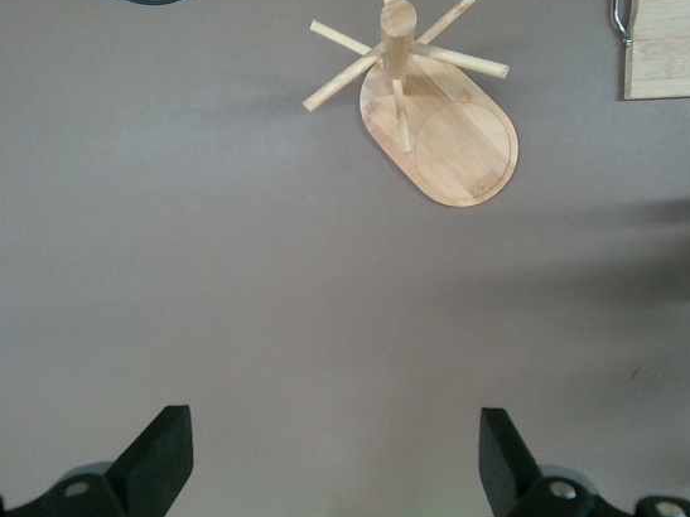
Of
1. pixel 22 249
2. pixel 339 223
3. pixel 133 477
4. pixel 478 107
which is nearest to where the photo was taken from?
pixel 133 477

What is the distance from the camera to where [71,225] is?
2.196 ft

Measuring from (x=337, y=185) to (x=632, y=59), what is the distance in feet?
1.26

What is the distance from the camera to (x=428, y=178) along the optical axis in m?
0.61

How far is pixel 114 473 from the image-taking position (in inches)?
4.71

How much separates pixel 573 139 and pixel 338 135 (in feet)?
0.96

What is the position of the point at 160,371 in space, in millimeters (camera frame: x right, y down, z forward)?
(-258, 159, 699)

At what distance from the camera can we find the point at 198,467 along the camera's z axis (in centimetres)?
72.3

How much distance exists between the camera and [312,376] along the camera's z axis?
682 mm

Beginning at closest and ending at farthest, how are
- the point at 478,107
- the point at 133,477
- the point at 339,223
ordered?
the point at 133,477 → the point at 478,107 → the point at 339,223

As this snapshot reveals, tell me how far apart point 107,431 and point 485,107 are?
68.9 cm

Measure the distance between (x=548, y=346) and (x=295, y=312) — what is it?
1.124 feet

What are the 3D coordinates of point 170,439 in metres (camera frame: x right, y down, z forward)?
(-0.049, 0.051, 0.139)

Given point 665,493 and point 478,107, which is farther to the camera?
point 665,493

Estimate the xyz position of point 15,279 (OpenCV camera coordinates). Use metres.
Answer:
(-0.454, 0.028, 0.691)

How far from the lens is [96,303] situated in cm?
68.7

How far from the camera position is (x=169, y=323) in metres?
0.68

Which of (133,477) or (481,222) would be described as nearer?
(133,477)

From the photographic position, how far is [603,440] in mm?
664

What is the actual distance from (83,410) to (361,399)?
0.40 metres

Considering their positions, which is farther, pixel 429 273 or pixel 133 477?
pixel 429 273

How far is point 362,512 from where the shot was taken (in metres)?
0.72

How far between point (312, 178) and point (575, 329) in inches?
15.82
